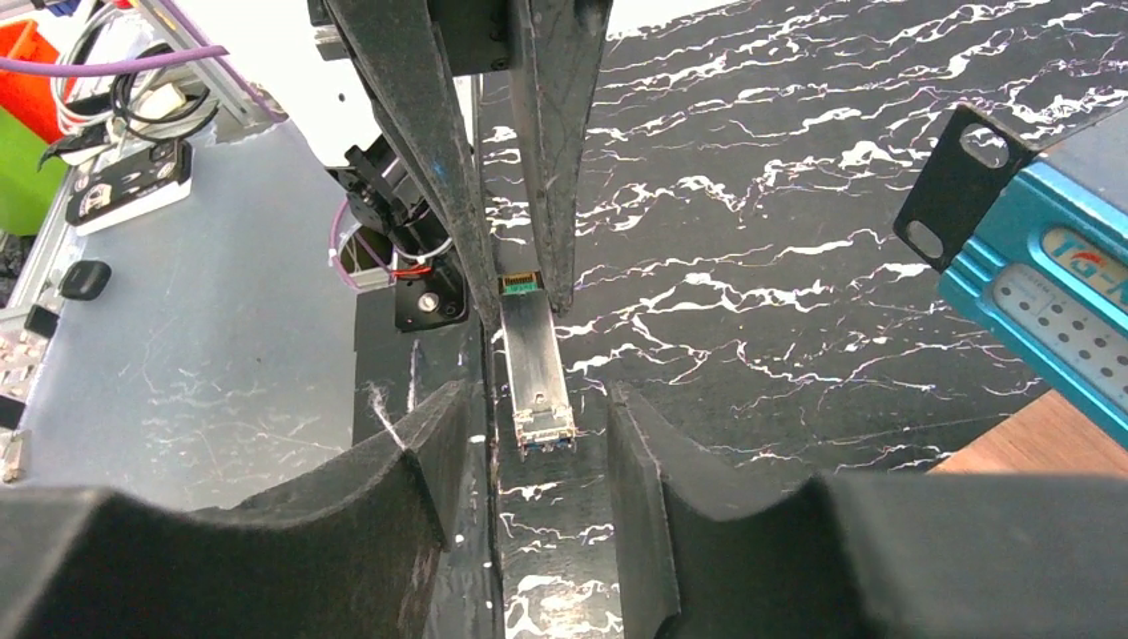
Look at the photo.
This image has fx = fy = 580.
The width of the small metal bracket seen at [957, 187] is 2 cm.
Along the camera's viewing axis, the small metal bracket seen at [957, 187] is 14 cm out.
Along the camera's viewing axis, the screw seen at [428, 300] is 54 cm out.
